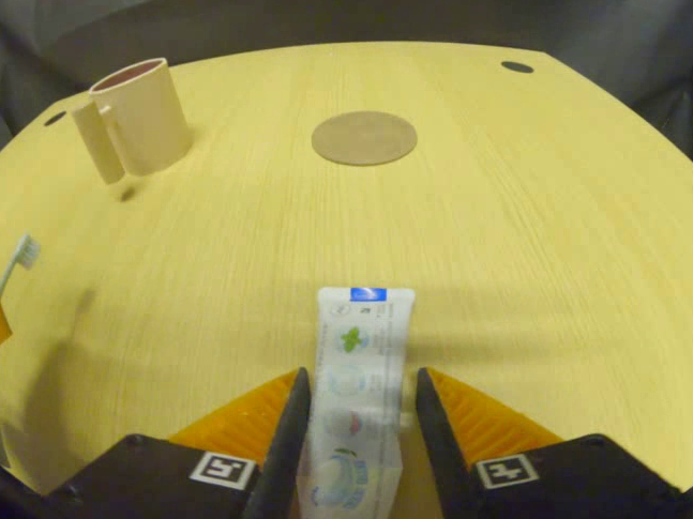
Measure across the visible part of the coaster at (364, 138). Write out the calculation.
Real size ≈ 9.4 cm
Edges: (312, 138), (417, 138)
Apparent size = 417 − 312 = 105 px
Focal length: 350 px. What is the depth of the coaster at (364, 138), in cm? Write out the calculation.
Distance from the camera = focal length × real size / apparent size = 350 × 9.4 / 105 = 31.3 cm
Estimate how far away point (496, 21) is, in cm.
49.8
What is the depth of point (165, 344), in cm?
17.0
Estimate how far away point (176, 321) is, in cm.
18.0
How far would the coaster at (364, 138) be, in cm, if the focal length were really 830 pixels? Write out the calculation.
Distance from the camera = focal length × real size / apparent size = 830 × 9.4 / 105 = 74.3 cm
